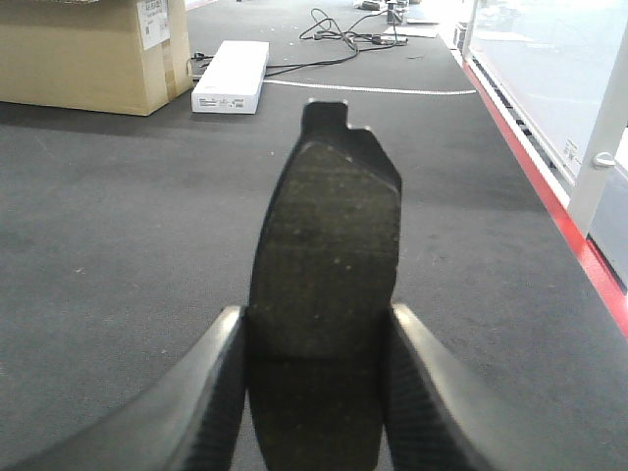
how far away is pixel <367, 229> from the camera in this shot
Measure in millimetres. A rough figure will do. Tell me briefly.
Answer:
Approximately 115 millimeters.
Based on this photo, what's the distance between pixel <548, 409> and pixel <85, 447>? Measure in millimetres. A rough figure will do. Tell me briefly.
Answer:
It comes to 437 millimeters.
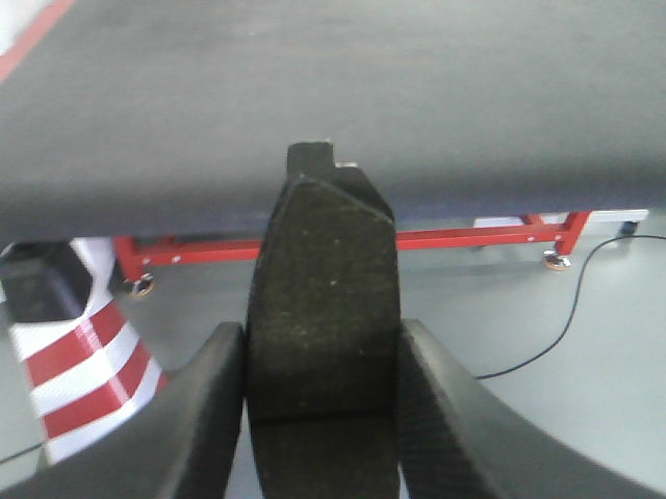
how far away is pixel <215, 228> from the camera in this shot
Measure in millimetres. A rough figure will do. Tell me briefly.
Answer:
Approximately 593 millimeters.
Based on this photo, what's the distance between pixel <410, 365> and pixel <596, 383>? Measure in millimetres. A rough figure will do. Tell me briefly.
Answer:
It comes to 1341 millimeters.
